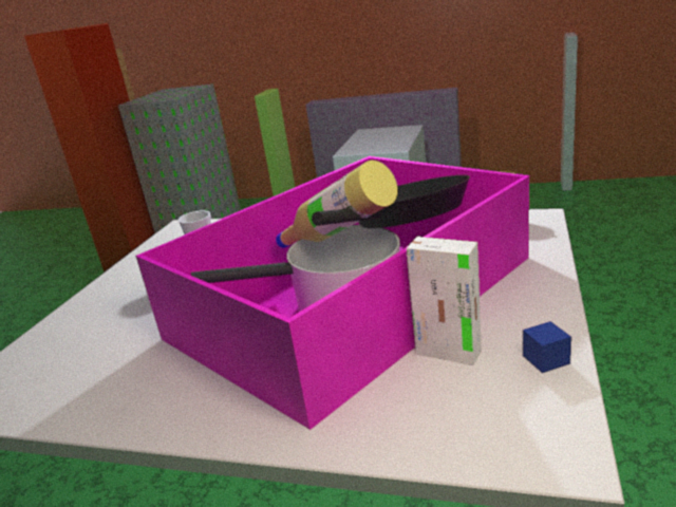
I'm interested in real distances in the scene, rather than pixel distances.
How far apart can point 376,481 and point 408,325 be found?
0.264m

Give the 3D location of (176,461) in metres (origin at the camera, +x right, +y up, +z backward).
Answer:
(-0.216, -0.278, -0.776)

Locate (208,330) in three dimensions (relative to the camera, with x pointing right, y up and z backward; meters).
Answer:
(-0.198, -0.117, -0.886)

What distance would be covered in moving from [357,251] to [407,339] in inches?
10.87

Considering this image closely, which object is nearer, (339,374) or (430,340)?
(339,374)

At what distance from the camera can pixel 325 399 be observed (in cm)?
79.0

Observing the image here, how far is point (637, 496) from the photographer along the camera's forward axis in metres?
1.710

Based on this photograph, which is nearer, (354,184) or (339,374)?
(339,374)

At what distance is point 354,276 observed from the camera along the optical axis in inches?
36.93

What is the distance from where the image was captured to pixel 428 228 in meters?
1.294

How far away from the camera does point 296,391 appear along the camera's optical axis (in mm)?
765

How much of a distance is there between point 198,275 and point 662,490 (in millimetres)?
1573

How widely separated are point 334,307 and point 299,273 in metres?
0.221

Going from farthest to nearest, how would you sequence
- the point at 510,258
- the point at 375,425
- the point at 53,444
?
1. the point at 510,258
2. the point at 53,444
3. the point at 375,425

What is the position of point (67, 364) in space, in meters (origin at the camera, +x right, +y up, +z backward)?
(-0.475, -0.195, -1.015)

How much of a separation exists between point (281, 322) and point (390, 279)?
192 millimetres

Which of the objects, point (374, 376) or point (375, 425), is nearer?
point (375, 425)

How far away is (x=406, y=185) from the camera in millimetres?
1196

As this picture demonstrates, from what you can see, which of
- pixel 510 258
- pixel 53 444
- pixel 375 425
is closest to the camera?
pixel 375 425

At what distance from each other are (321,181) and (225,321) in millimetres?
499

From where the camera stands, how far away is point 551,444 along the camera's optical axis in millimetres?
700

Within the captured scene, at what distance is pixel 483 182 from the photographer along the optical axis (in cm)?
114.4

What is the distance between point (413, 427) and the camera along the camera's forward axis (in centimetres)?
75.8
